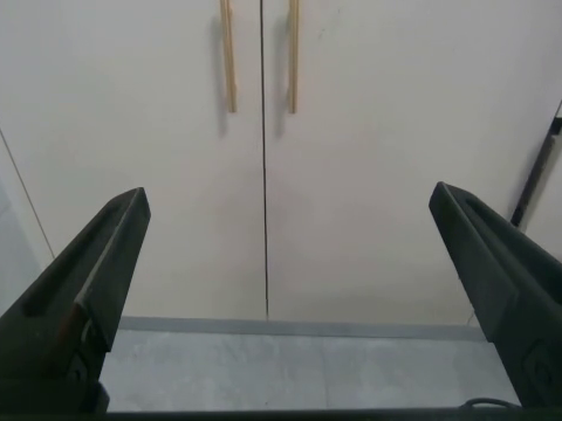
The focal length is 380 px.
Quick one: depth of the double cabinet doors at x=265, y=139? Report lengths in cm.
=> Around 57.6 centimetres.
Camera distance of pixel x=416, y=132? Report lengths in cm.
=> Around 56.8 centimetres.
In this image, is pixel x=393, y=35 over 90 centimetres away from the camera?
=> No.
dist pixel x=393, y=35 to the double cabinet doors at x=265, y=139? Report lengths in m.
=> Around 0.219 metres.
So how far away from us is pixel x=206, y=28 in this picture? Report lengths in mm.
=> Around 489 millimetres.
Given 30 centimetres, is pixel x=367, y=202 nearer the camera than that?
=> No.
